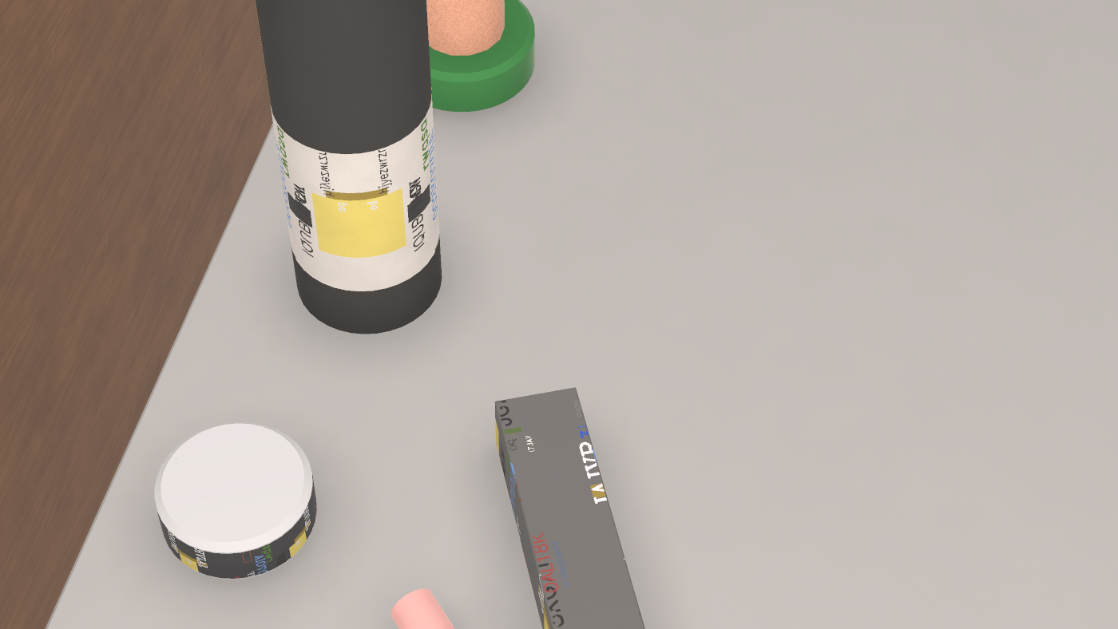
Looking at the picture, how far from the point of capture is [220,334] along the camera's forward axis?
117.5cm

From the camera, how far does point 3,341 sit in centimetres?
158.0

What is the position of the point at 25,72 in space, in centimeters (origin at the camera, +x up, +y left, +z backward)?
(18.7, 41.1, -152.7)

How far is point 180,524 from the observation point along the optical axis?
3.446ft

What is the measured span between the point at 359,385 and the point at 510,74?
24.8cm

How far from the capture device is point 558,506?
1052mm

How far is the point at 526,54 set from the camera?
1.283 metres

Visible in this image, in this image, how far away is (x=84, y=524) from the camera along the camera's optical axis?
1836mm

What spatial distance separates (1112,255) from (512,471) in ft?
1.360

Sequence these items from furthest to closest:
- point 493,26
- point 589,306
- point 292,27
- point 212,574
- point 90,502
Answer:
point 90,502
point 493,26
point 589,306
point 212,574
point 292,27

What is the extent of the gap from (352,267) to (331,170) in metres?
0.081

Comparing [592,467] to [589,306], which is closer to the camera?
[592,467]

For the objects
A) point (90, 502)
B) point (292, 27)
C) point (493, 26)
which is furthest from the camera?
point (90, 502)

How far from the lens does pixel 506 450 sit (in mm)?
1079

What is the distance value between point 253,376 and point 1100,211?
53.5 cm

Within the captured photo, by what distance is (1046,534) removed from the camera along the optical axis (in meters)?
1.093

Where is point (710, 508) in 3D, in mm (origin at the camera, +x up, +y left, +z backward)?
(-108, -84, -1102)

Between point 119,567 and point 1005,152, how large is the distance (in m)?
0.612

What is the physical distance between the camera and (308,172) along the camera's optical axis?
1075 millimetres

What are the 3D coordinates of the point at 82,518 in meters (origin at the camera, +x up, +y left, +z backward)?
(-0.188, 0.440, -1.829)

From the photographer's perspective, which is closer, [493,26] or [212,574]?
[212,574]

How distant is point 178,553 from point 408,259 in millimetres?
212

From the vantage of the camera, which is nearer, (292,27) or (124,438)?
(292,27)
